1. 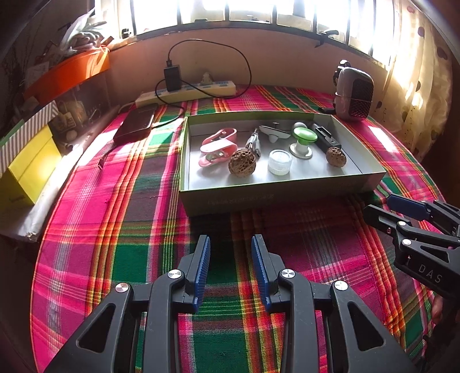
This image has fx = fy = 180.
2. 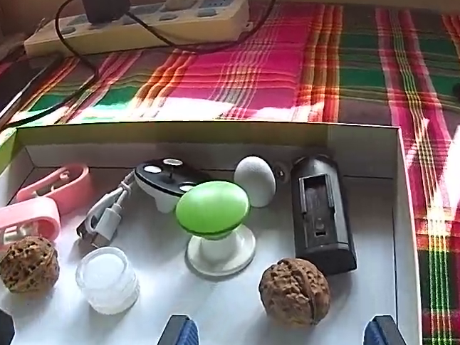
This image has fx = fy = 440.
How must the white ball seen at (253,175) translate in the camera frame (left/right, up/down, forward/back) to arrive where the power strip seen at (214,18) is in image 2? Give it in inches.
1.9 inches left, then 6.6 inches up, then 6.6 inches forward
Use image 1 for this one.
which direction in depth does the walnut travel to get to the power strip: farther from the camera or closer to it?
farther
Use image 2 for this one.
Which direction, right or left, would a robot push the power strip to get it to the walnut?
right
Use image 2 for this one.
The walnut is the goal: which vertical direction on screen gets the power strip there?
down
